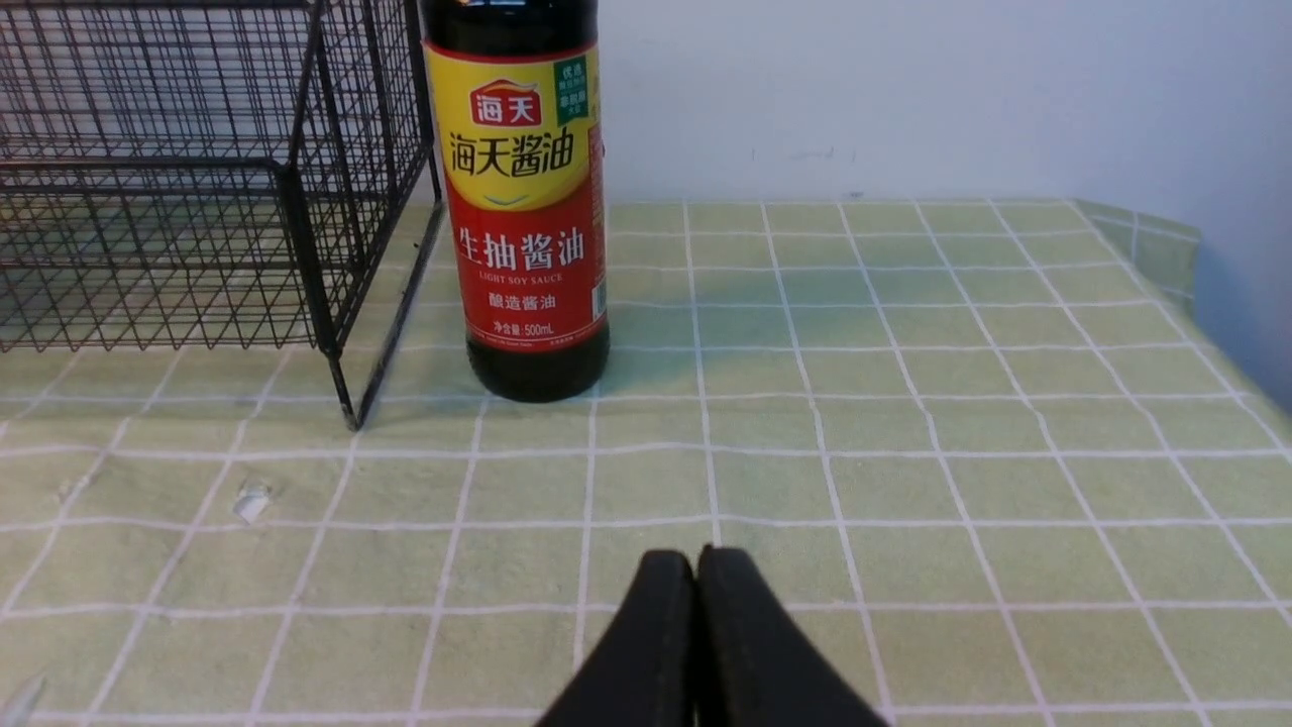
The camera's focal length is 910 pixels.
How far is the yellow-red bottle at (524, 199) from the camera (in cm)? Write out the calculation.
Actual size: about 5.7 cm
Opposite edges: (449, 203), (602, 196)
Size in the image = sqrt((602 - 449)^2 + (203 - 196)^2) = 153 px
Distance = focal length * actual size / size in the image = 910 * 5.7 / 153 = 33.9 cm
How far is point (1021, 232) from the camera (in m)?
0.55
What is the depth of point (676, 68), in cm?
53.7
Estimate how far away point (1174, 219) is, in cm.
60.3
